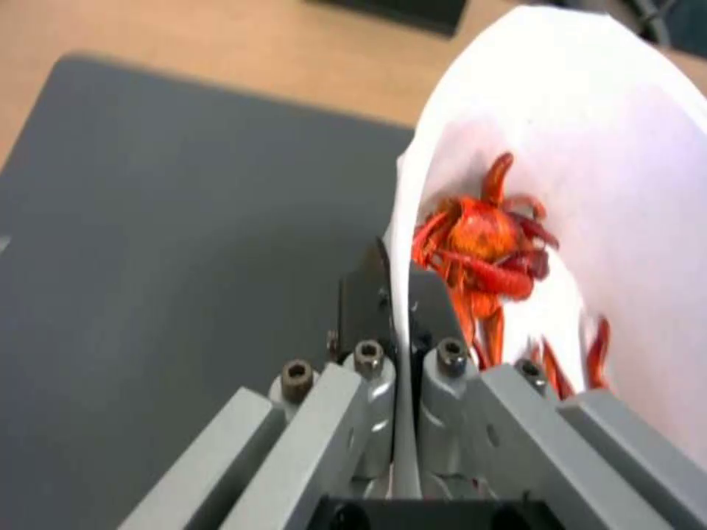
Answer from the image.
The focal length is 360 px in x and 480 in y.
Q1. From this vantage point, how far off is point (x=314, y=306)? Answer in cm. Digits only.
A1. 29.2

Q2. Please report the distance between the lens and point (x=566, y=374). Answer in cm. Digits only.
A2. 21.7

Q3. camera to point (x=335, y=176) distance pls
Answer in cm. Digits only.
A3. 35.5

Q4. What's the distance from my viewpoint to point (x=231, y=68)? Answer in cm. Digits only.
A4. 38.7

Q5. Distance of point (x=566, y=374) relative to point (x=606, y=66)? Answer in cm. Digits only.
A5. 13.1

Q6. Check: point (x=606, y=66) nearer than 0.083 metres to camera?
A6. no

